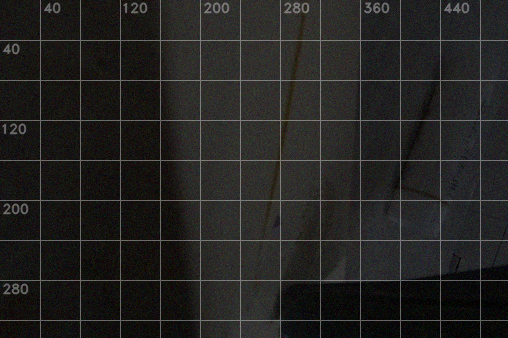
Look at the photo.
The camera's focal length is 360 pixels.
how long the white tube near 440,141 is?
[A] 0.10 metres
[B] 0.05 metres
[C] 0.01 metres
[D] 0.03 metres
A
